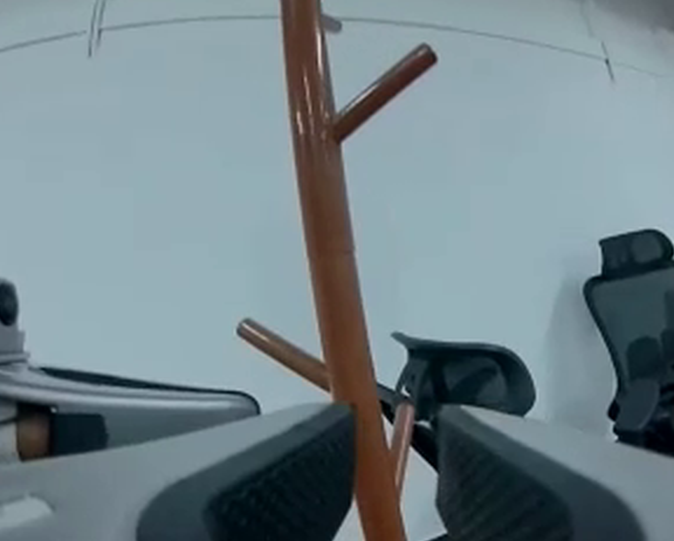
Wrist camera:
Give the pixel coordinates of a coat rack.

(328, 216)

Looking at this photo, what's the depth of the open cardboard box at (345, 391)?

Not in the image.

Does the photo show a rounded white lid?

No.

